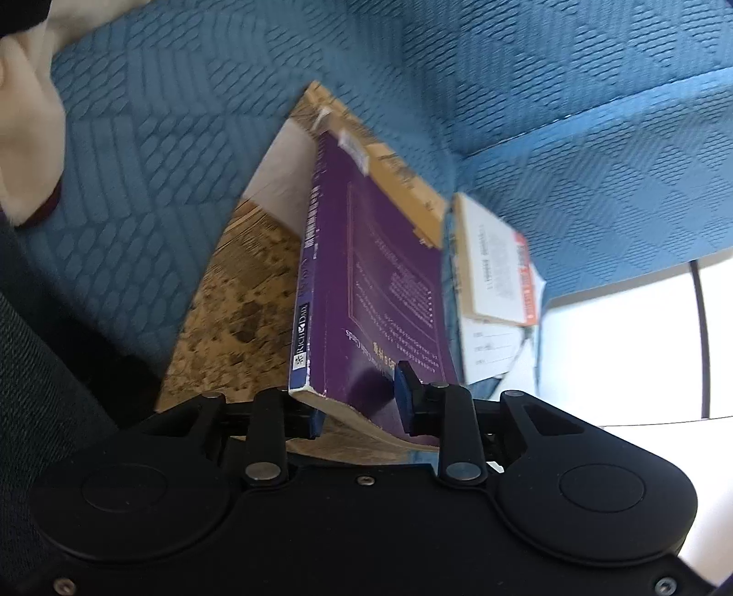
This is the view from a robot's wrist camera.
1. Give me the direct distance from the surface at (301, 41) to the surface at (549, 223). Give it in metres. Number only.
0.421
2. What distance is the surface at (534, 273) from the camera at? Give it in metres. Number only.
0.552
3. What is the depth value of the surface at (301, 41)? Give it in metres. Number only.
0.237
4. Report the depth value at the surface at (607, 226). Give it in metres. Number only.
0.421
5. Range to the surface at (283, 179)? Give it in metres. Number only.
0.209
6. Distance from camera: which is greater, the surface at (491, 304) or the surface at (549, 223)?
surface at (549, 223)
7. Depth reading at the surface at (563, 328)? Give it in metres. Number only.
0.648
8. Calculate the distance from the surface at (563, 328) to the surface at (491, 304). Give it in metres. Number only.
0.393
